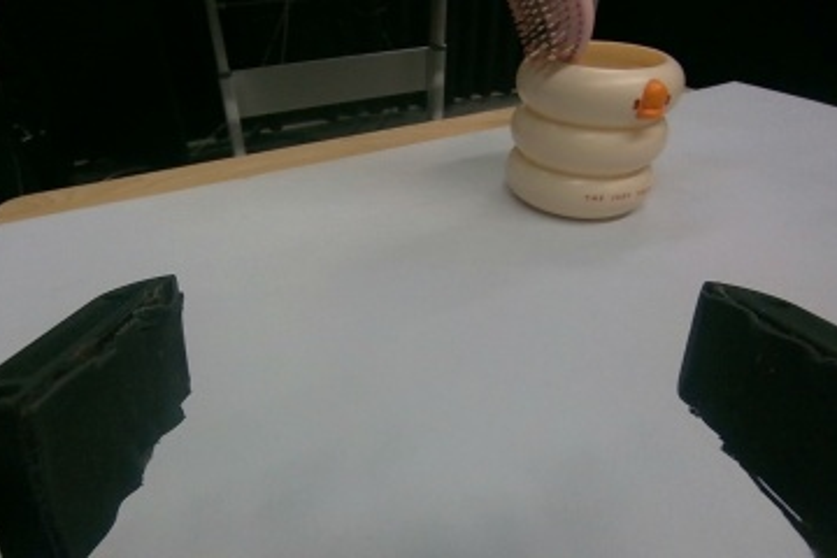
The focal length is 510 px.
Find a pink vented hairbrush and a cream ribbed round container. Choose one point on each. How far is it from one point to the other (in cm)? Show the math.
Pink vented hairbrush: pixel (559, 36), depth ≈ 29.0 cm
Cream ribbed round container: pixel (601, 98), depth ≈ 29.6 cm
Difference across the image ≈ 4.3 cm
Depth difference = 29.6 - 29.0 = 0.6 cm
Total distance = √(difference across the image² + depth difference²) = √(4.3² + 0.6²) = 4.3 cm
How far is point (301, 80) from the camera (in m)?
1.67
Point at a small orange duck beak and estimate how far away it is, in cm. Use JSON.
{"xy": [654, 98], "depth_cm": 29.2}
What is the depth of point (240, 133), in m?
1.65
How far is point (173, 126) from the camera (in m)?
1.55
